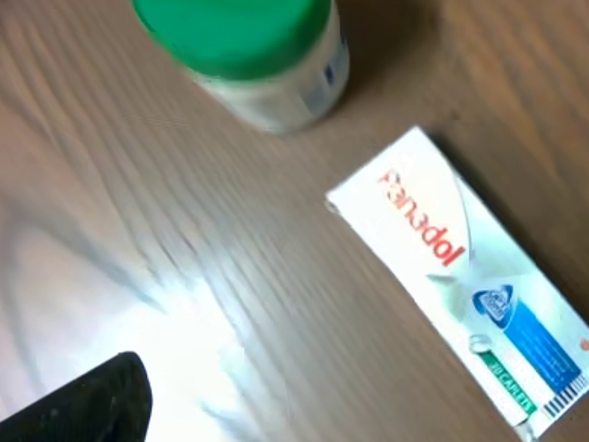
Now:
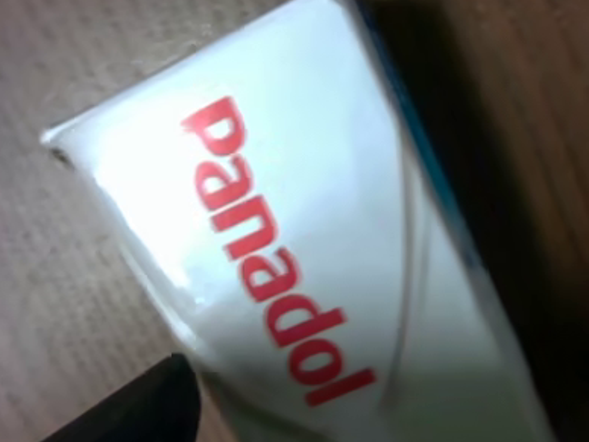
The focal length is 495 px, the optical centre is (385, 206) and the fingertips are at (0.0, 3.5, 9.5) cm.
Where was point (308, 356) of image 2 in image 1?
[439, 247]
